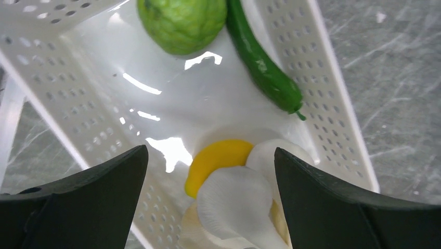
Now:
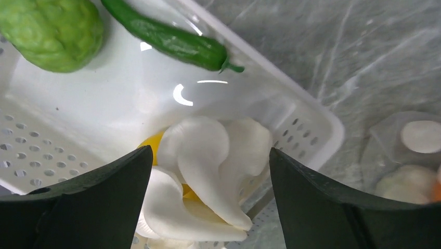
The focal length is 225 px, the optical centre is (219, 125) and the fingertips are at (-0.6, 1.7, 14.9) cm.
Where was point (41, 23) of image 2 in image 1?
[201, 10]
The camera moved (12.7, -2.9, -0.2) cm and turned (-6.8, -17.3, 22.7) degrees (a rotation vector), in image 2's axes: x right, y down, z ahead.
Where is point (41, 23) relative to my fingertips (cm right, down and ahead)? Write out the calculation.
Match in image 1: (201, 10)
Lens distortion: small
Corrected for the turn = (201, 10) rotated by (6.8, 17.3, -22.7) degrees = (217, -21)
Parallax in x = 217 - 41 = 176 px
Pixels from centre = 217 - 219 = -2 px
Depth = (focal length * move right - pixels from centre * move ahead) / parallax = (225 * 12.7 - (-2) * (-0.2)) / 176 = (2857.5 - 0.4) / 176 = 2857.1 / 176 = 16.2 cm
Right of the camera ≈ -13.0 cm
Down from the camera ≈ -7.5 cm
From the fingertips = (right, down, depth) - fingertips = (-13.0, -7.5, 16.2) - (-0.6, 1.7, 14.9) = (-12.4, -9.2, 1.3) cm
Would the fingertips close on that exact spot? no
